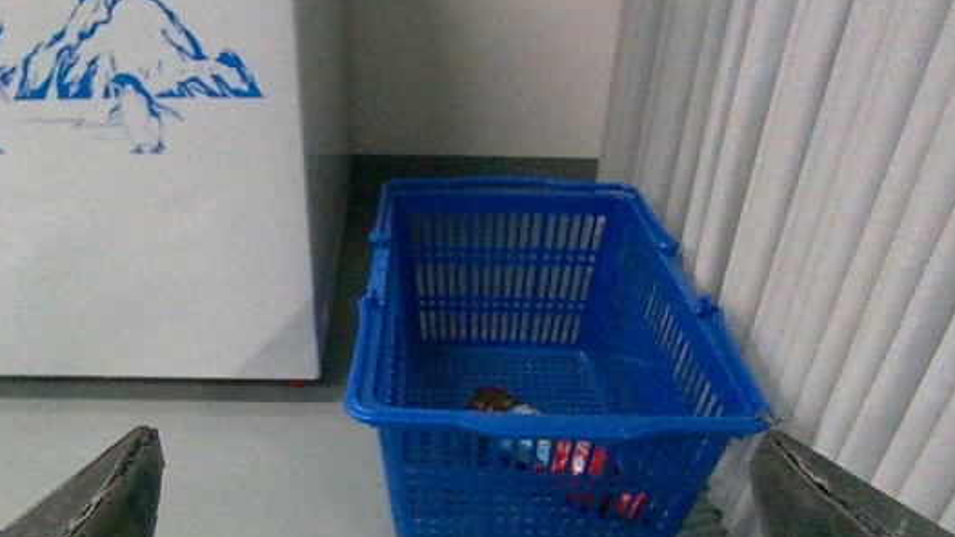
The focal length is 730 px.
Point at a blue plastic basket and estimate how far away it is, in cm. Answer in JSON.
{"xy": [528, 494], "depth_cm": 66.6}
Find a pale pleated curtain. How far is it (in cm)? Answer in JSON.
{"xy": [828, 122], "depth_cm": 53.2}
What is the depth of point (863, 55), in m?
0.488
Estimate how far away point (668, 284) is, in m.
0.744
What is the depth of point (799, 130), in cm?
56.0
